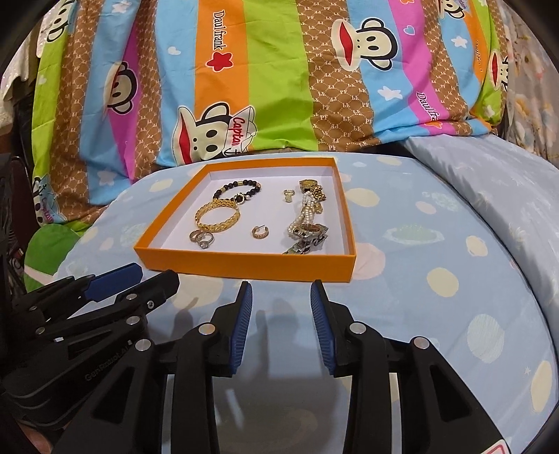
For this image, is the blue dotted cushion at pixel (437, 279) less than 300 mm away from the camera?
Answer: yep
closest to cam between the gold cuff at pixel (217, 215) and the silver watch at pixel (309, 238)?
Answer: silver watch
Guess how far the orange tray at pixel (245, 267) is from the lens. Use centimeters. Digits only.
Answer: 17.5
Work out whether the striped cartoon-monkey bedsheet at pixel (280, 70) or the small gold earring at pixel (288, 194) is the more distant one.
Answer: striped cartoon-monkey bedsheet
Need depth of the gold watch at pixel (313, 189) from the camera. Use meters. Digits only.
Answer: 0.271
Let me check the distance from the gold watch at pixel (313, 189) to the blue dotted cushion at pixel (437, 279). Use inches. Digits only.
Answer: 7.2
